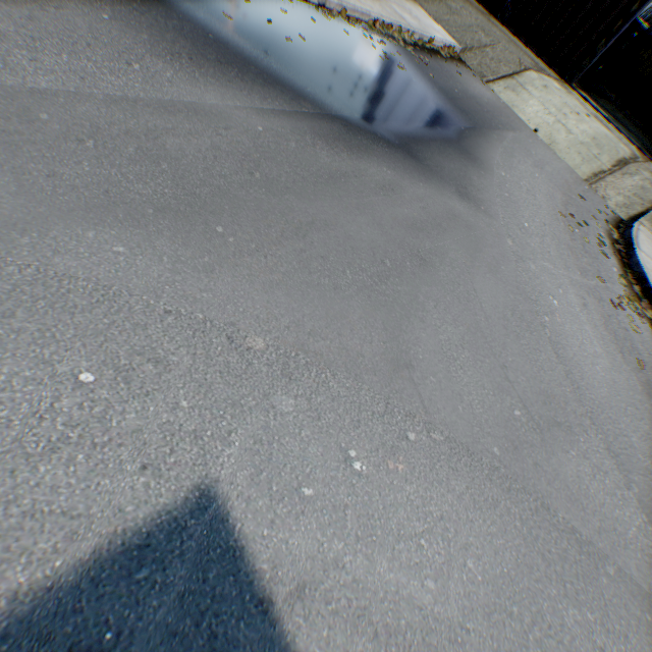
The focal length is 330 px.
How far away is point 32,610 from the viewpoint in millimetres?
1417

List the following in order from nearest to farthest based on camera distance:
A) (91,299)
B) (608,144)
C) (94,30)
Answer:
(91,299) → (94,30) → (608,144)

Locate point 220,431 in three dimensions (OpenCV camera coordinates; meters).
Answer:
(-0.68, 0.68, 2.09)

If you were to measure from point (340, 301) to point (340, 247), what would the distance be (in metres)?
0.72

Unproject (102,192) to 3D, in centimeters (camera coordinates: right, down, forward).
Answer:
(-178, -107, 260)

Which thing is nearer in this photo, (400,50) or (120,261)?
(120,261)

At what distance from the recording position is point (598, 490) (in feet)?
10.7

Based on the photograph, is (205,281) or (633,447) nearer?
(205,281)

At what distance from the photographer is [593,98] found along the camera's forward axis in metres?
15.2

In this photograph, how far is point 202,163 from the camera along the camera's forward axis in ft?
10.6

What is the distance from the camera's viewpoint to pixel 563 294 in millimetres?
5160

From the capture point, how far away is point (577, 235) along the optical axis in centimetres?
682

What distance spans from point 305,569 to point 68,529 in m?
1.25

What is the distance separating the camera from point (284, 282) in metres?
2.92

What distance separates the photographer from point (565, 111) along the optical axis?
1060cm

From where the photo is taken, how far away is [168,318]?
2314mm

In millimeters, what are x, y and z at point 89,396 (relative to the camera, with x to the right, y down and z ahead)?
(-1372, 410, 1889)

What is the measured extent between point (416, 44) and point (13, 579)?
12.6m

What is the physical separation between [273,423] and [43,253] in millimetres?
1919

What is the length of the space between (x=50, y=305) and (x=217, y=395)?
1174mm

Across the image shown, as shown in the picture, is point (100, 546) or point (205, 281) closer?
point (100, 546)

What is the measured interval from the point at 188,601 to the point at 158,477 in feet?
2.04

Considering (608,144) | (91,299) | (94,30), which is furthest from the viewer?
(608,144)
